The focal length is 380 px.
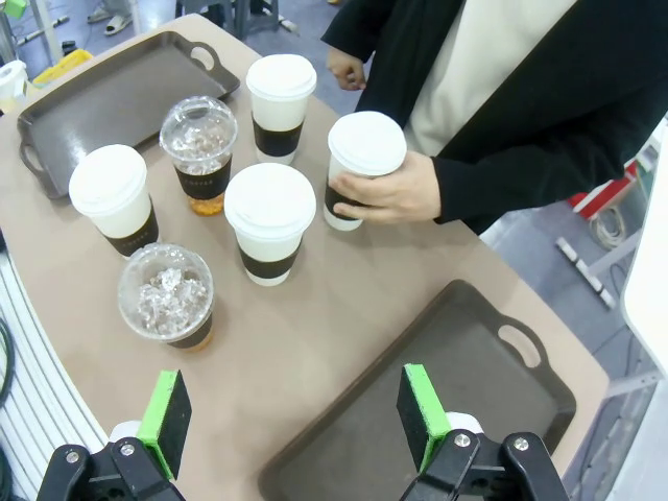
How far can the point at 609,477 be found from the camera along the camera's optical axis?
4.329 feet

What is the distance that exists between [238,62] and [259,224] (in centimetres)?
51.5

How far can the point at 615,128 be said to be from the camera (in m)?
0.378

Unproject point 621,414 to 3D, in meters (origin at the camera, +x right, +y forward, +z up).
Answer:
(1.546, 1.489, -0.825)

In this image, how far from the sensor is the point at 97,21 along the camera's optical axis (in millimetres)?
2026

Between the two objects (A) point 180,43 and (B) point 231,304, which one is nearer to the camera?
(B) point 231,304

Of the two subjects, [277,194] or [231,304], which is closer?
[277,194]

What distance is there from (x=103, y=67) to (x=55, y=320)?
1.701 ft

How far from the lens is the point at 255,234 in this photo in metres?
0.341

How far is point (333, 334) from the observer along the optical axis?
47.7 centimetres

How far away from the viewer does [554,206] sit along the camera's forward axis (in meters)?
1.971

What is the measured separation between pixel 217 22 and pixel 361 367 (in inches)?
95.03

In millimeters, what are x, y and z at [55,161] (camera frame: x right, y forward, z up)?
(-476, 508, 172)

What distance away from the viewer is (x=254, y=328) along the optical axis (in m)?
0.463

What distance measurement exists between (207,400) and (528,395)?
0.441 m

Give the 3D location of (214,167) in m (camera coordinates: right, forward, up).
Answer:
(-0.140, 0.419, 0.110)

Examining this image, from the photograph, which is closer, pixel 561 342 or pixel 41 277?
pixel 41 277

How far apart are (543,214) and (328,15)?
1.974 meters

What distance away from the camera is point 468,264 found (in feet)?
1.823

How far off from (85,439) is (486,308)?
0.660m

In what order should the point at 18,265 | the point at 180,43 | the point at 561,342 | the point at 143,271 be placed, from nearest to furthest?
1. the point at 143,271
2. the point at 18,265
3. the point at 561,342
4. the point at 180,43

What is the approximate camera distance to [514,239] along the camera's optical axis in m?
1.805

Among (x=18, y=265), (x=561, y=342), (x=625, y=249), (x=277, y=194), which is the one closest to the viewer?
(x=277, y=194)
